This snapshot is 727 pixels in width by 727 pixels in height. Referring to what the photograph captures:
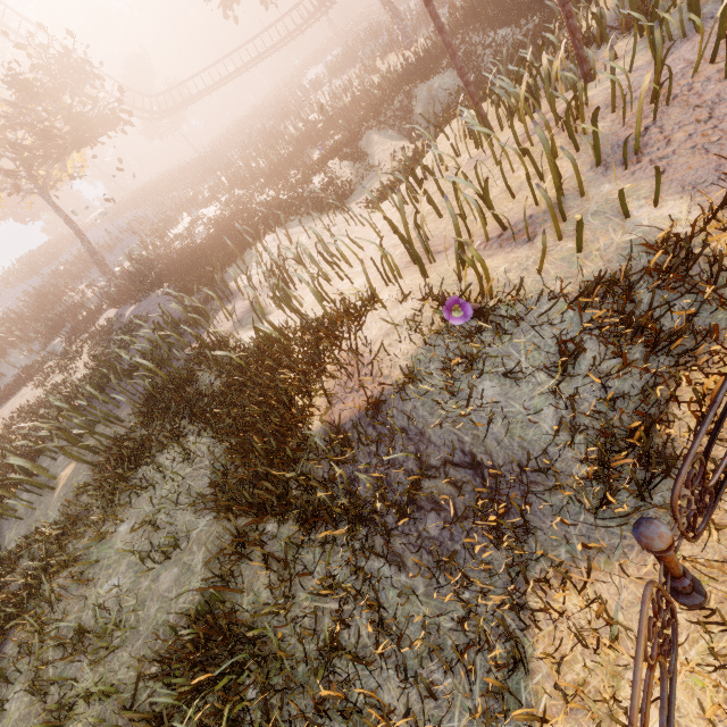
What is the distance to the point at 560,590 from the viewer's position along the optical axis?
9.90 ft

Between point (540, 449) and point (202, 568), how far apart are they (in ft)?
13.8

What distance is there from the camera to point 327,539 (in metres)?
4.04

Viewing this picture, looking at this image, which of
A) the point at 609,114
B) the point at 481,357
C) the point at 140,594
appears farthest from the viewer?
the point at 609,114

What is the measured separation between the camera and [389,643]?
337 cm

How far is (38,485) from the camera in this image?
29.1 feet

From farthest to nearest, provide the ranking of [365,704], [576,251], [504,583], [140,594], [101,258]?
[101,258], [140,594], [576,251], [504,583], [365,704]

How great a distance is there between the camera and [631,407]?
3.52 metres

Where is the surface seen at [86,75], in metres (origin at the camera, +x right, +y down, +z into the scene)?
(-13.10, -13.64, 17.22)

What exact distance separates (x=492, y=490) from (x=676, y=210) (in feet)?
12.4

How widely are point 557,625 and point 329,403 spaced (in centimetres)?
323

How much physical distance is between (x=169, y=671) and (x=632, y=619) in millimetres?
4238

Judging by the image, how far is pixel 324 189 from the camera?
14.6 metres

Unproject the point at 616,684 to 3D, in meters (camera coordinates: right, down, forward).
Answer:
(1.76, 2.24, 2.54)

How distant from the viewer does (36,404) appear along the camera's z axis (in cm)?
1445

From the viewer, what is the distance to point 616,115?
5.62 m

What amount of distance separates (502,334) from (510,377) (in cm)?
72

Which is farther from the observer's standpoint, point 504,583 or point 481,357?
point 481,357

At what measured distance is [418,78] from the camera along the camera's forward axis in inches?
566

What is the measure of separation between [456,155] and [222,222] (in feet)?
46.3

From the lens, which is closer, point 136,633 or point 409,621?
point 409,621

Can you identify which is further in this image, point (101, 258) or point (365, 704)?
point (101, 258)

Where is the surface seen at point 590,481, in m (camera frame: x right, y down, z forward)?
(1.99, 1.03, 3.19)
